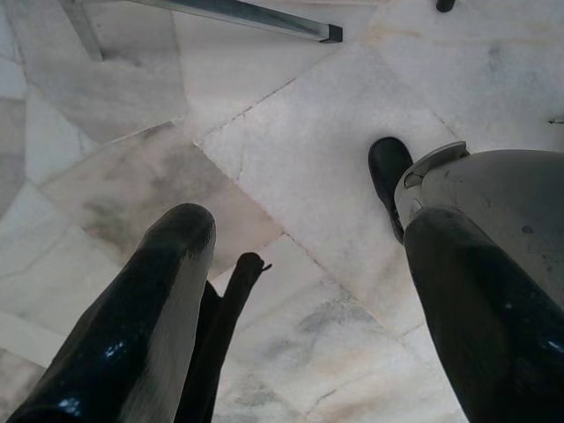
How far back from the lens is the point at (485, 119)?
[A] 56.1 centimetres [B] 226.9 centimetres [C] 456.5 centimetres [D] 112.8 centimetres
[A] 56.1 centimetres
How far back from the lens is the point at (331, 182)?
[A] 122.2 centimetres [B] 30.5 centimetres [C] 15.2 centimetres [D] 61.0 centimetres
[D] 61.0 centimetres
How far back from the lens is the point at (282, 54)?
[A] 57.0 centimetres [B] 148.9 centimetres [C] 92.1 centimetres
[A] 57.0 centimetres
How far back from the lens is the point at (139, 86)?
[A] 29.2 centimetres [B] 42.0 centimetres [C] 87.1 centimetres [D] 60.5 centimetres
[D] 60.5 centimetres
How far back from the lens is the point at (226, 226)?
[A] 65.1 centimetres [B] 103.8 centimetres
[A] 65.1 centimetres
How far back from the lens is the point at (419, 222)?
[A] 21.5 centimetres [B] 4.5 centimetres [C] 47.1 centimetres [D] 9.8 centimetres
[D] 9.8 centimetres
Could you estimate how far the point at (357, 176) is from the camera?
[A] 19.2 centimetres [B] 34.0 centimetres [C] 60.3 centimetres [D] 10.8 centimetres
[C] 60.3 centimetres
